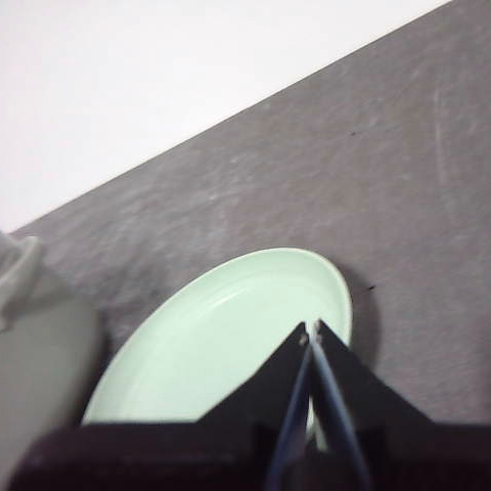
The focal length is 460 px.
For a student exercise: find the displacement, in the gripper frame, from the fingertips to the plate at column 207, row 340. Report lengths in millimetres. Roughly is fine. 79 mm to the left; 122 mm down; 185 mm forward
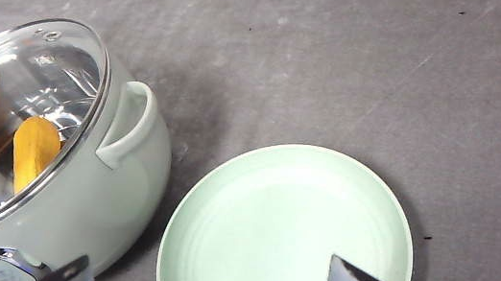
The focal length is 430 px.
For a student exercise: find the displacement, in the gripper frame, from the fingertips to the lid. Report lengths in millimetres. Roughly is fine. 168 mm to the left; 23 mm up; 327 mm forward
